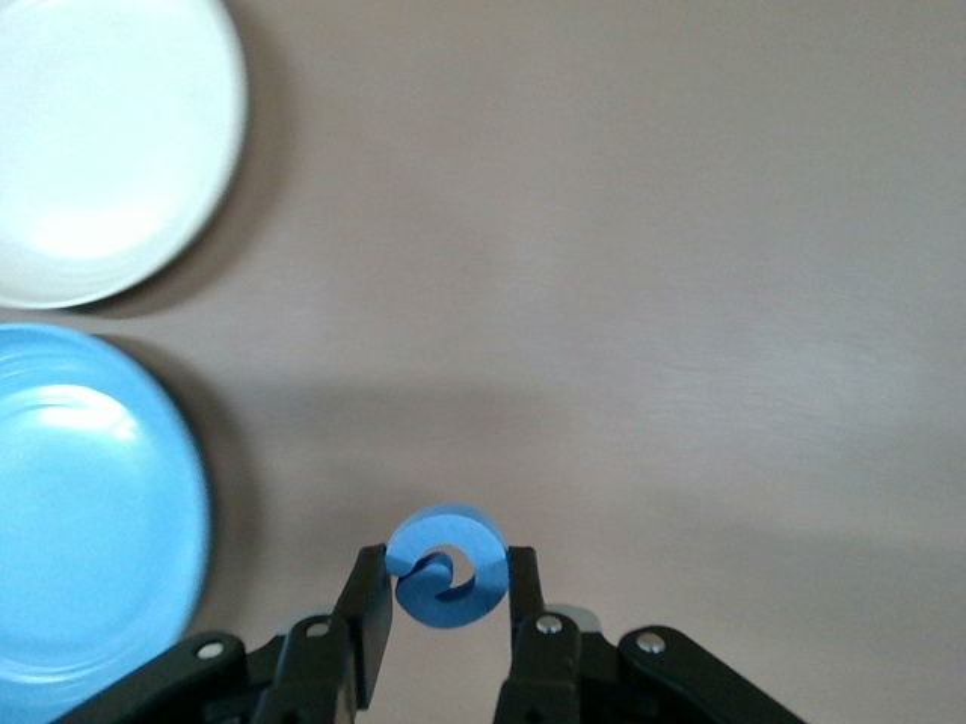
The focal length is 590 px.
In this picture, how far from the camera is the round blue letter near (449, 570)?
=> Maybe 14.6 cm.
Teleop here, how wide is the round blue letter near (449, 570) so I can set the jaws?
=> 2.9 cm or so.
